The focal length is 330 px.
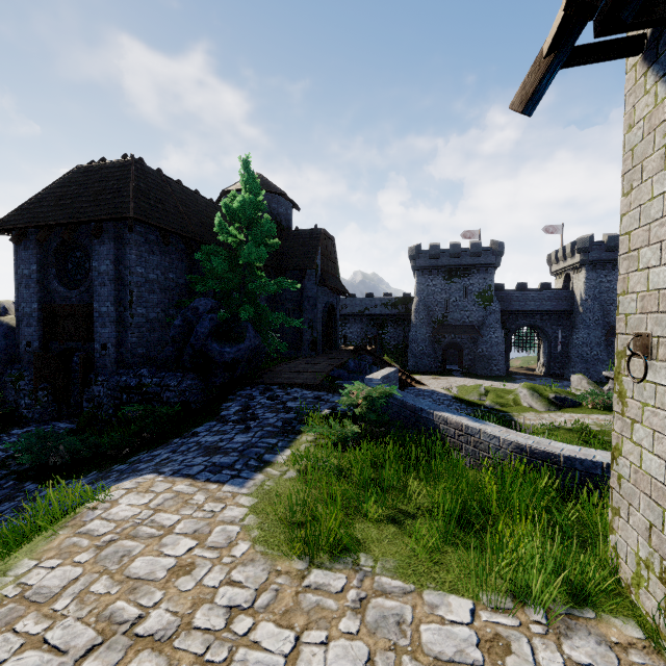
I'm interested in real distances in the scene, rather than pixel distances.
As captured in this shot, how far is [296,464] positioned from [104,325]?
10484 mm

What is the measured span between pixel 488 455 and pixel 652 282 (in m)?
3.66

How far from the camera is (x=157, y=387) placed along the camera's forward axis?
1123 cm

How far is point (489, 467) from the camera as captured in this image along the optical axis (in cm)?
521

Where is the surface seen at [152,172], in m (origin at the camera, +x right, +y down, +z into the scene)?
(-7.85, -6.99, 14.48)

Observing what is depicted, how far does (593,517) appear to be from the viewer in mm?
3785

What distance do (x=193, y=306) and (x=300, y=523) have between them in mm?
9821

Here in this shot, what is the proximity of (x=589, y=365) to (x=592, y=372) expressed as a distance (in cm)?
78

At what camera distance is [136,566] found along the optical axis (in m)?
3.27

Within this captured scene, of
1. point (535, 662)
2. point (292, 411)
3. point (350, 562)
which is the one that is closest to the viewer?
point (535, 662)

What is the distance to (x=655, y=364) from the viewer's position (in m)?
2.65

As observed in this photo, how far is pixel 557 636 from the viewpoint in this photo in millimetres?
2562

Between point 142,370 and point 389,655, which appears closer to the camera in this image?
point 389,655

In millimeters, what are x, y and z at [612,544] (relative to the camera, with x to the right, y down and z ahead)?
(2691, 2039, 3207)

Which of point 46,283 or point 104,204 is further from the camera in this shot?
point 46,283

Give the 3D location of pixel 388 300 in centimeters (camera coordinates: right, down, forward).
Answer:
(824, -485, 4931)

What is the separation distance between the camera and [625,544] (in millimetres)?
2994

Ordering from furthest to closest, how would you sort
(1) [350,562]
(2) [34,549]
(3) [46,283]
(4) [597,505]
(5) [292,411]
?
(3) [46,283]
(5) [292,411]
(4) [597,505]
(2) [34,549]
(1) [350,562]

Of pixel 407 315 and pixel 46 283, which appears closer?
pixel 46 283

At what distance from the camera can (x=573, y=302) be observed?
43.1 meters

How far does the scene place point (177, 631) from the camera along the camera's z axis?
8.51 feet

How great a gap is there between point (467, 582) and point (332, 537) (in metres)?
1.29

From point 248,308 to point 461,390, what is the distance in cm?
1421
